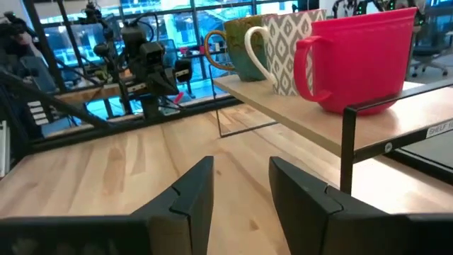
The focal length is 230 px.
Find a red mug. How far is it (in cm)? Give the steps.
Location: (361, 60)
Opposite edges: (294, 72), (409, 56)
Span in the image = √((409 − 294)² + (72 − 56)²) = 116 px
Actual span ≈ 10.5 cm
Distance from the camera = focal length × actual span / span in the image = 230 × 10.5 / 116 = 20.8 cm
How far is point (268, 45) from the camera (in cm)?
31.5
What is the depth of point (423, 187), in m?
0.330
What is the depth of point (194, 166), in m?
0.090
